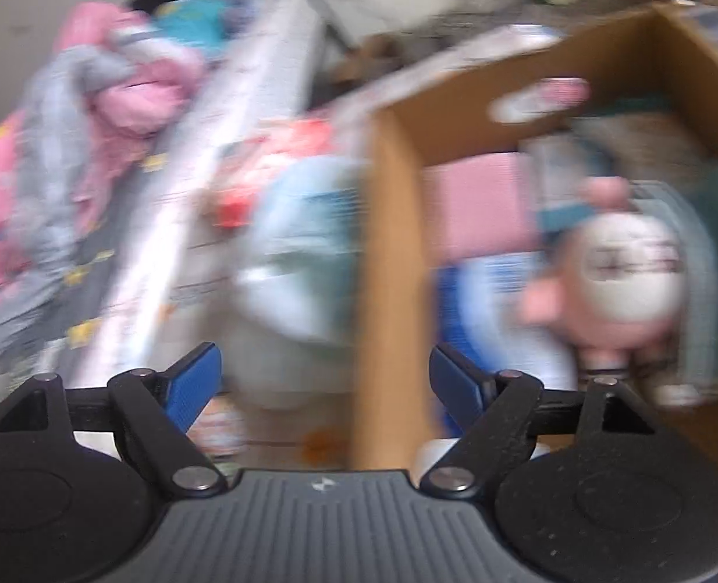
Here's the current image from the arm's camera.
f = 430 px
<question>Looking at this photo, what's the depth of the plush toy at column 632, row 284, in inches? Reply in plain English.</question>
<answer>The plush toy at column 632, row 284 has a depth from the camera of 8.2 inches.</answer>
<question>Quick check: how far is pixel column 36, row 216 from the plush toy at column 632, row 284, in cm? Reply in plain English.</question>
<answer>The distance from pixel column 36, row 216 to the plush toy at column 632, row 284 is 111.3 centimeters.</answer>
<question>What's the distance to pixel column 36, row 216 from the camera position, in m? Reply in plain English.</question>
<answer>Looking through the camera, pixel column 36, row 216 is about 0.821 meters away.</answer>
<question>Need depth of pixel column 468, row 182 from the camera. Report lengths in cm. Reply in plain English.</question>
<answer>Seen from the camera, pixel column 468, row 182 lies at a depth of 36.7 centimeters.</answer>
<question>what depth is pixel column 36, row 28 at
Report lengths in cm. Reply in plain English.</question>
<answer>Measured from the camera, pixel column 36, row 28 is 161.3 centimeters away.</answer>
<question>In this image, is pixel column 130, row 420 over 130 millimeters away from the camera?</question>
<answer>No.</answer>
